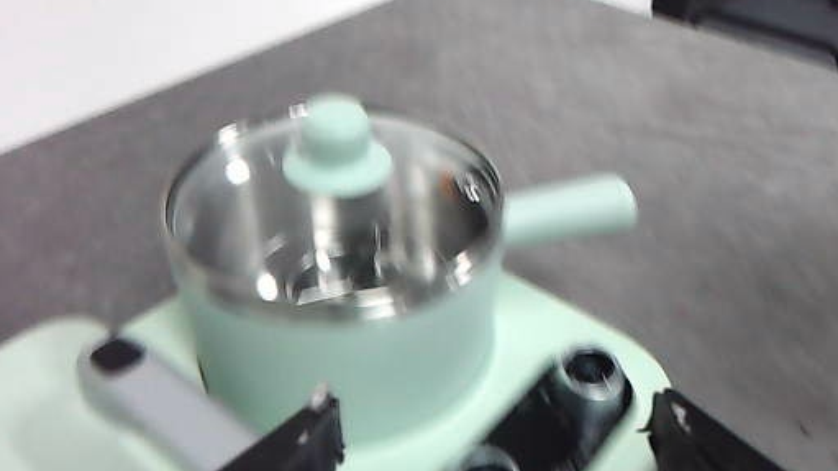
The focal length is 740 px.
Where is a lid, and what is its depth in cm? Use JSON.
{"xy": [366, 196], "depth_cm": 33.8}
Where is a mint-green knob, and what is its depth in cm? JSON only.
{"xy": [338, 158], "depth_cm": 32.7}
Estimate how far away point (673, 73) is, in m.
0.809
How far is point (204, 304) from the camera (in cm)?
31.1
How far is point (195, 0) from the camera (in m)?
0.719
